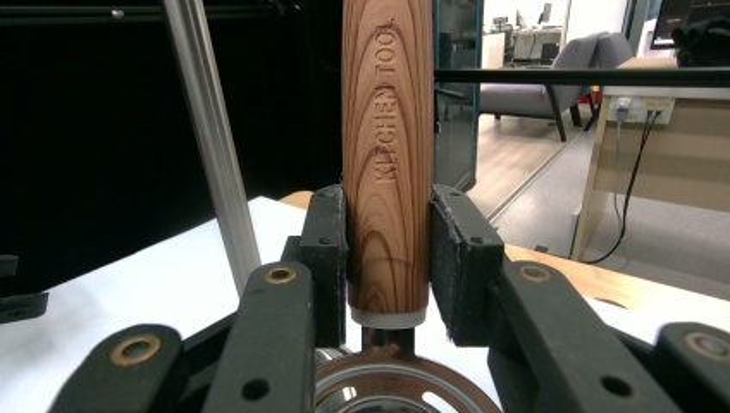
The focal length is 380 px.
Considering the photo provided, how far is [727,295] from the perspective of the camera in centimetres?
130.8

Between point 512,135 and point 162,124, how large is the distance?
2.83m

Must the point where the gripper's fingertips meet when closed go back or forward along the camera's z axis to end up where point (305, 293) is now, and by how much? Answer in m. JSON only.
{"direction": "back", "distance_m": 0.045}

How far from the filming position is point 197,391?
2.40 inches

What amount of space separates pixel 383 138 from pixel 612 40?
129.30 inches

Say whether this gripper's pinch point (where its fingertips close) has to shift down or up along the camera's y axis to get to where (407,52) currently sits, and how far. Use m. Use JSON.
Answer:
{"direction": "up", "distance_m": 0.044}

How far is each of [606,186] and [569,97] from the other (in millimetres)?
1648

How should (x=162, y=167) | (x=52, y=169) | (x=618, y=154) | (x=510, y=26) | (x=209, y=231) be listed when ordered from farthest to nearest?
1. (x=510, y=26)
2. (x=618, y=154)
3. (x=162, y=167)
4. (x=52, y=169)
5. (x=209, y=231)

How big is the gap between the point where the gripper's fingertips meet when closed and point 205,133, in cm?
13.4

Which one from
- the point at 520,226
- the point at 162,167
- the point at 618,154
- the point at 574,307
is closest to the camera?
the point at 574,307

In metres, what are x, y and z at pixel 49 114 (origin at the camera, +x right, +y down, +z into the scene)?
(-0.738, -0.215, 0.869)

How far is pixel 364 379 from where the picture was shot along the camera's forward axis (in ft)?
0.29

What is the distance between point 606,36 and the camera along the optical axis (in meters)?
2.64

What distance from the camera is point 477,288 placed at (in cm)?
7.8

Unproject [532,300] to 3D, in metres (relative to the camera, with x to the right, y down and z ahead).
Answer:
(0.029, 0.016, 0.065)

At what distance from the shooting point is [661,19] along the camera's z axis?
50.47 inches

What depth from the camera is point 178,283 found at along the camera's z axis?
18.40 inches

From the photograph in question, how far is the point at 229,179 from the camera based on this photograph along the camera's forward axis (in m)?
0.21

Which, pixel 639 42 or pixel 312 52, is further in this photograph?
pixel 639 42

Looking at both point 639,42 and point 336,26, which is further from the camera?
point 639,42

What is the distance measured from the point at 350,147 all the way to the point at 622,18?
4.77 m

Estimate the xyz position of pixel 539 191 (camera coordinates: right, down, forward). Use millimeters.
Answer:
(1002, -81, 2132)

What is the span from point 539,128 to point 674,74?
2628 millimetres

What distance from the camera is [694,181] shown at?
117.6 centimetres

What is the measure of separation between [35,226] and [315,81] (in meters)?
0.90

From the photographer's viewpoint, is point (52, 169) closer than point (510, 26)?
Yes

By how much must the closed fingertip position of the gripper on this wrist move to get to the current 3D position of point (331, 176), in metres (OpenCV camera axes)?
(-0.141, -0.126, 1.394)
